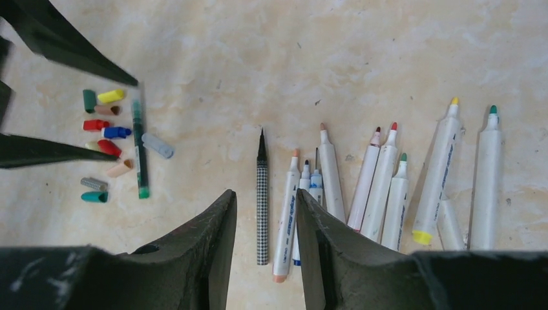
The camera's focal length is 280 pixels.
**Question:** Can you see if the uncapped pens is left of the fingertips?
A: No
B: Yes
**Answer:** A

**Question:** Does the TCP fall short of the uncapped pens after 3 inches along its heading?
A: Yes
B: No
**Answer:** B

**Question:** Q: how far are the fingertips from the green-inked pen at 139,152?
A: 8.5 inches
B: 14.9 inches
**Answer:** A

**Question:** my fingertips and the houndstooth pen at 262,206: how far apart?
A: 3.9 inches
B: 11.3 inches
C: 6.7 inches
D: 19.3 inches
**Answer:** A

